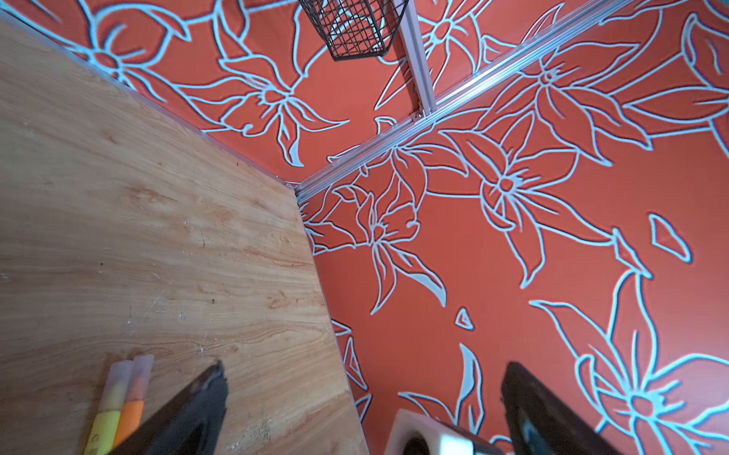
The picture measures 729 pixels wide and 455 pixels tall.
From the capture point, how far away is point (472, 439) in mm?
121

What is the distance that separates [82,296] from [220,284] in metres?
0.15

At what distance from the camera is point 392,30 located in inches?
18.41

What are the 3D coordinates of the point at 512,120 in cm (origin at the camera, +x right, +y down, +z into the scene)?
(33.2, -22.6, 62.0)

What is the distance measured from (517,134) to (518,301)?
0.34m

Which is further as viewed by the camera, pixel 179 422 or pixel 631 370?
pixel 631 370

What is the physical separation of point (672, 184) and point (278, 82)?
0.72 m

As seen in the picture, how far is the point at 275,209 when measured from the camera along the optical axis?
23.21 inches

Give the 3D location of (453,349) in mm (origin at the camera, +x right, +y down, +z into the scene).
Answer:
(182, 233, 574)

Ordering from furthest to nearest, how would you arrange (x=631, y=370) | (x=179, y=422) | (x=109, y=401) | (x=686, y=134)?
1. (x=686, y=134)
2. (x=631, y=370)
3. (x=109, y=401)
4. (x=179, y=422)

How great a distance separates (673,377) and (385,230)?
0.54 meters

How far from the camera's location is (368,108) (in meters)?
0.61

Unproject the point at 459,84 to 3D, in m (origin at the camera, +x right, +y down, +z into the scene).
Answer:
(0.224, -0.318, 0.654)

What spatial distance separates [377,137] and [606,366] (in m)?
0.62

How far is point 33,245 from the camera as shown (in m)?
0.22

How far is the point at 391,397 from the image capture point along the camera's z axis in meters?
0.60

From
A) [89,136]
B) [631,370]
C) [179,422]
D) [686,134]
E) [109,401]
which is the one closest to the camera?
[179,422]

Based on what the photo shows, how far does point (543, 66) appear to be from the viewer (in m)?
0.62

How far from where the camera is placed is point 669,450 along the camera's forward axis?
43.7cm

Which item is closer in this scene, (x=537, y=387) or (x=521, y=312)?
(x=537, y=387)

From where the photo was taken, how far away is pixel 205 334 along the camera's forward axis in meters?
0.32

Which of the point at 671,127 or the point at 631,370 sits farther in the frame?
the point at 671,127

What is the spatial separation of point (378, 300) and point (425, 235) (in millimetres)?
178
